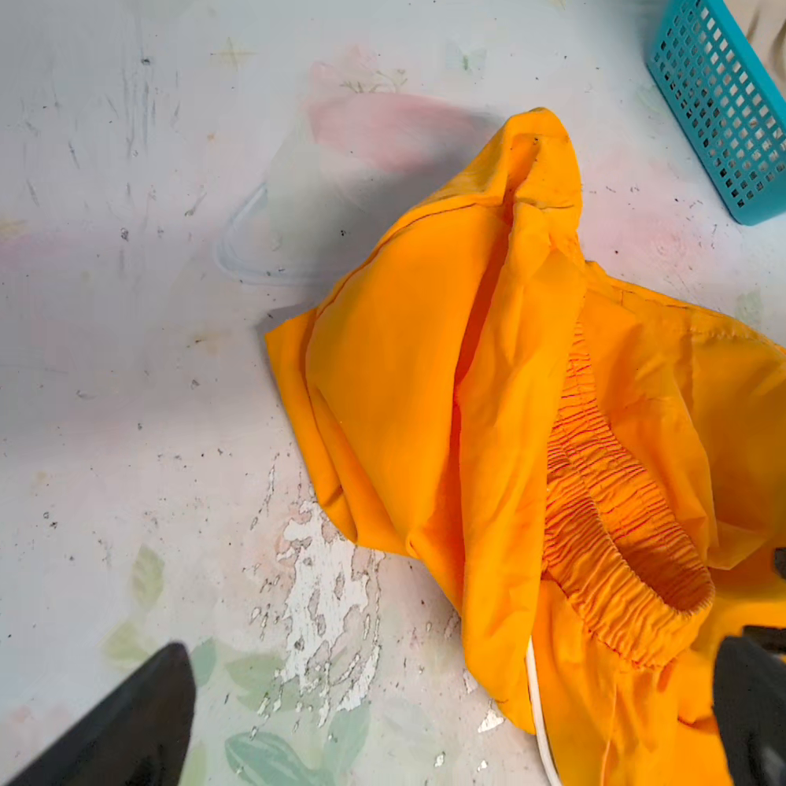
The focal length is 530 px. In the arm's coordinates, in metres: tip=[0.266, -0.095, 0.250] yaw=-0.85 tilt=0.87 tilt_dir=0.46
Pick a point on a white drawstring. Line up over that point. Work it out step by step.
White drawstring: pixel (542, 738)
Going straight down, the gripper lands at: (324, 600)
Offset right in the image ≈ 0.122 m
Offset up in the image ≈ -0.067 m
Image right, in the arm's axes = (cos(yaw), sin(yaw)) = (cos(-0.85), sin(-0.85)) = (0.660, -0.751)
Image up, in the arm's axes = (-sin(yaw), cos(yaw)) = (0.751, 0.660)
Move = offset right × image right + offset up × image up = 0.122 × (0.660, -0.751) + (-0.067) × (0.751, 0.660) = (0.030, -0.136) m
Goal = tip + move = (0.266, -0.095) + (0.030, -0.136) = (0.296, -0.231) m
Distance to move = √(0.030² + (-0.136)²) = 0.139 m
Lined up to begin with (within 0.02 m)? 0.139 ≥ 0.02, so no
